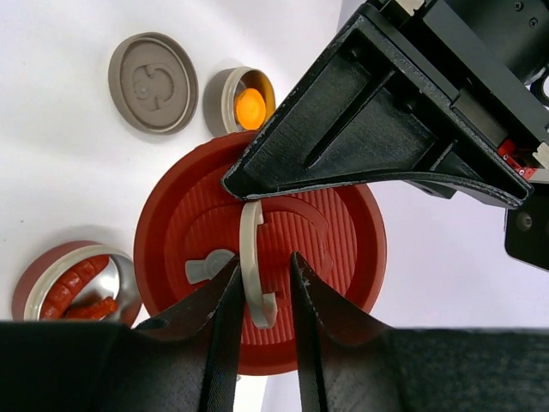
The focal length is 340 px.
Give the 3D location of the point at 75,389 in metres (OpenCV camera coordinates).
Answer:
(-0.018, 0.016, 0.030)

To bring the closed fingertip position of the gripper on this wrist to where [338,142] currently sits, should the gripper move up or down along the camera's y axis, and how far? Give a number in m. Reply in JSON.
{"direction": "up", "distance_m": 0.047}

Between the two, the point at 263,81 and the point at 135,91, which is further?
the point at 263,81

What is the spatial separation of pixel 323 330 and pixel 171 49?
17.12 inches

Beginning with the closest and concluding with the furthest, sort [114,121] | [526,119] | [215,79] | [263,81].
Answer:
[526,119], [114,121], [215,79], [263,81]

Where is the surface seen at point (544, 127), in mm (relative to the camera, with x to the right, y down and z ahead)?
(102, -31, 125)

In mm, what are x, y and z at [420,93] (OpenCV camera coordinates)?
(54, -43, 123)

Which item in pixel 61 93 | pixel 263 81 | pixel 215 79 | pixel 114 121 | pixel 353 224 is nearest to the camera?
pixel 353 224

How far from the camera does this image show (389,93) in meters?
0.134

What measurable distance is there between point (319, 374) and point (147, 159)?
0.404m

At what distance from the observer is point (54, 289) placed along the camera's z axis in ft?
1.039

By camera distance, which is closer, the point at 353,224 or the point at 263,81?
the point at 353,224

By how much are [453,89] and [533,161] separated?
0.044 m

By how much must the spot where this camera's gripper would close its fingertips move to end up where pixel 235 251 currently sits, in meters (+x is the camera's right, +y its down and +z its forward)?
(-0.014, -0.001, 0.003)

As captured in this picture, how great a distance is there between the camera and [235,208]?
0.496 ft

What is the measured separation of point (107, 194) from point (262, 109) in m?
0.268

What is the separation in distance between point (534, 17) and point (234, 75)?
0.379 metres

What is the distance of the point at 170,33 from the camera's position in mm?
419

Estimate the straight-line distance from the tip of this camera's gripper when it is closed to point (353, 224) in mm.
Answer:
45

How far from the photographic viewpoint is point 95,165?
36.5 centimetres

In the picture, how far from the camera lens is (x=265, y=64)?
58.5cm

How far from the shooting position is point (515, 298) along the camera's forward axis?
555mm

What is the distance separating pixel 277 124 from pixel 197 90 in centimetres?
35.2

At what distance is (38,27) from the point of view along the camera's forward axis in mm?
303

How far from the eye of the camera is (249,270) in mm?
125

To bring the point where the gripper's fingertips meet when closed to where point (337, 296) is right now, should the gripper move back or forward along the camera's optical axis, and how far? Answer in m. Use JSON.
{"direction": "back", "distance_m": 0.055}

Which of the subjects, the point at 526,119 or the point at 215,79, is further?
the point at 215,79
